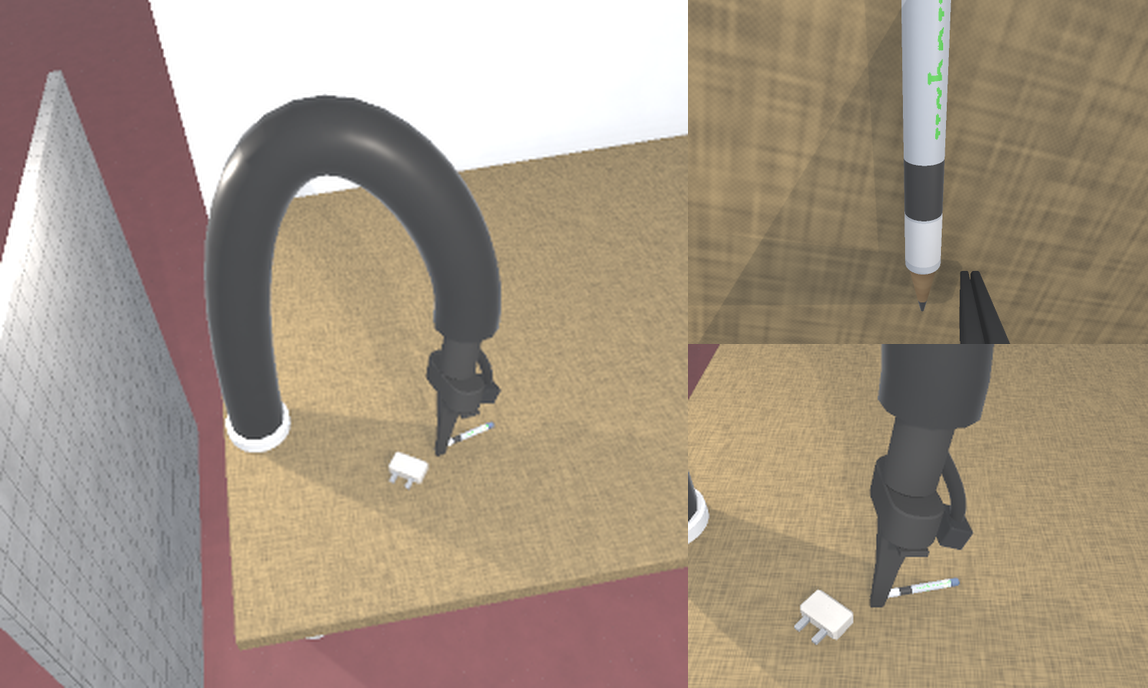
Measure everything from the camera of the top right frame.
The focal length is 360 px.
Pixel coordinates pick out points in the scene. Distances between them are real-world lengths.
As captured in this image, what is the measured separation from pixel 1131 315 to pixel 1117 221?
0.036 m

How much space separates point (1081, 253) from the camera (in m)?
0.093

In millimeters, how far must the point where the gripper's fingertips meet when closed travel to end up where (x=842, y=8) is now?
71

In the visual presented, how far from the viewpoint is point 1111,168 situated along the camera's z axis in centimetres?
8.2

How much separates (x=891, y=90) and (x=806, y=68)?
1.6 centimetres

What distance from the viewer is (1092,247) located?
3.62 inches

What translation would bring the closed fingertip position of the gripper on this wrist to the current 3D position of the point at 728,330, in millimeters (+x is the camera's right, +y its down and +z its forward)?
(-63, 12, 4)

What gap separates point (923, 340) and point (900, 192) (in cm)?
4.9

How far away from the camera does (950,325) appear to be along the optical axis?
0.100 metres

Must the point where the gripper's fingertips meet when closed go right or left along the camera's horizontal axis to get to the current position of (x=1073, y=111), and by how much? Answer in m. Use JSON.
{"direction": "right", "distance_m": 0.020}

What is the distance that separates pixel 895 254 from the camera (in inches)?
3.47

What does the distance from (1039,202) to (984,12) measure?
0.147 ft

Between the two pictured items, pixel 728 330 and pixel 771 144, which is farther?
pixel 728 330

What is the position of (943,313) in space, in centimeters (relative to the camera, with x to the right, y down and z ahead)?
(0.7, 3.9, 9.8)

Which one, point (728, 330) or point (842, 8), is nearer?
point (842, 8)

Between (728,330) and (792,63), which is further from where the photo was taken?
(728,330)

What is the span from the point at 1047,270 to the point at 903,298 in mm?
39

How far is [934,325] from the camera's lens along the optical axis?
10.0cm

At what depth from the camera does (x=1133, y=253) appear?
9.4 centimetres

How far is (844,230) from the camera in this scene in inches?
3.30

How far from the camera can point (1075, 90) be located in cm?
7.3

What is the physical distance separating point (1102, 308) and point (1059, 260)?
24 millimetres

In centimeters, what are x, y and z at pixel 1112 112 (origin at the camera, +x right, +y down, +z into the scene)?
(4.1, -1.3, 7.6)

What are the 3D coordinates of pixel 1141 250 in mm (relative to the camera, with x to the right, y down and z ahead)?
(59, 21, 94)
